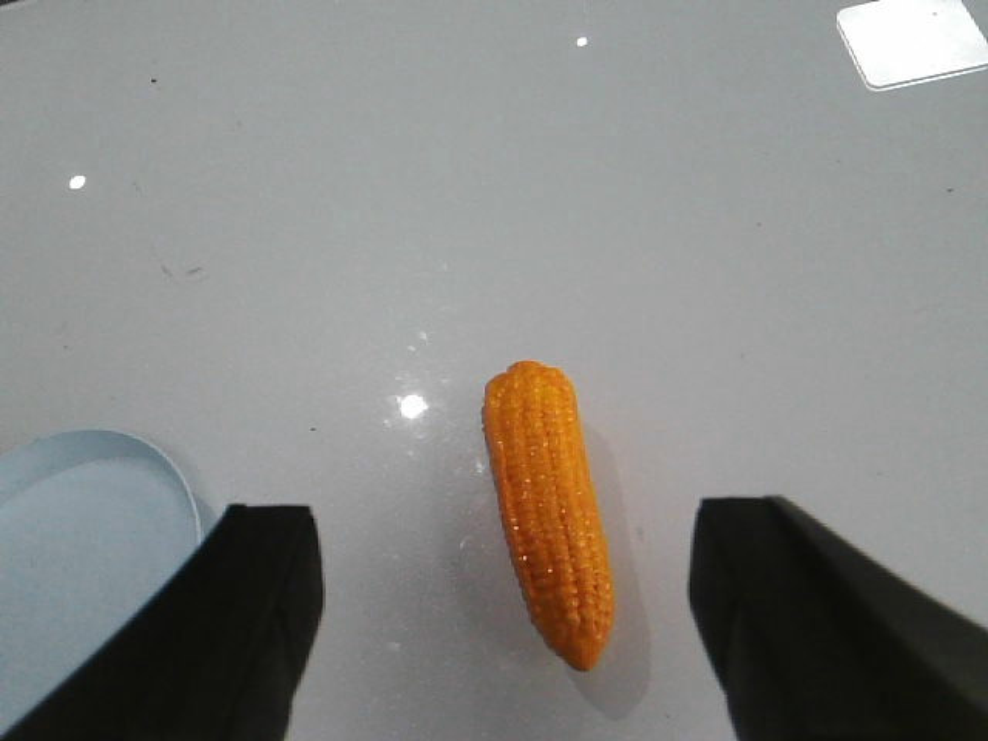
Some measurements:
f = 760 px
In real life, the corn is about 14 cm long.
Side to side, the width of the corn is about 4 cm.
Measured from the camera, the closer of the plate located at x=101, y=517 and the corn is the corn.
